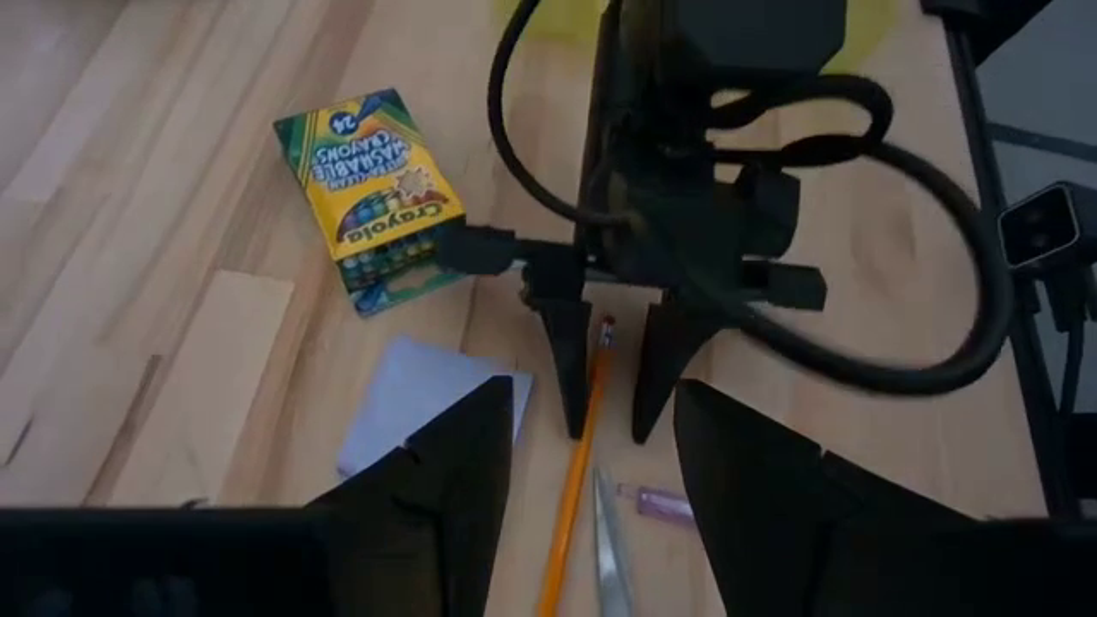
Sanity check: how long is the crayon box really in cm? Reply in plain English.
I'd say 12.1 centimeters.

